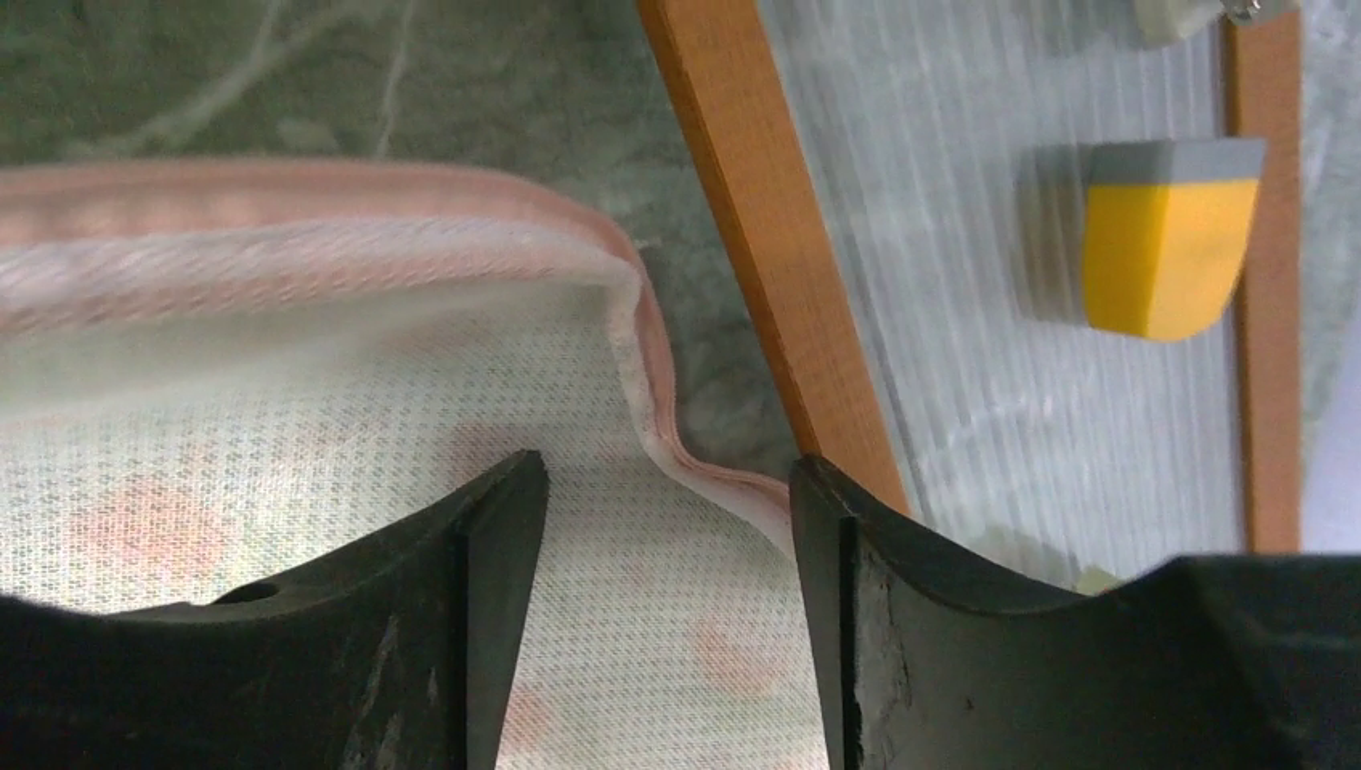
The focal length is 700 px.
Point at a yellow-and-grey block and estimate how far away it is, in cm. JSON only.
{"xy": [1164, 233], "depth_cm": 17.4}
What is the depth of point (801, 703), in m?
0.202
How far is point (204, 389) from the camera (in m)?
0.122
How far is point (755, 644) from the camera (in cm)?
19.1
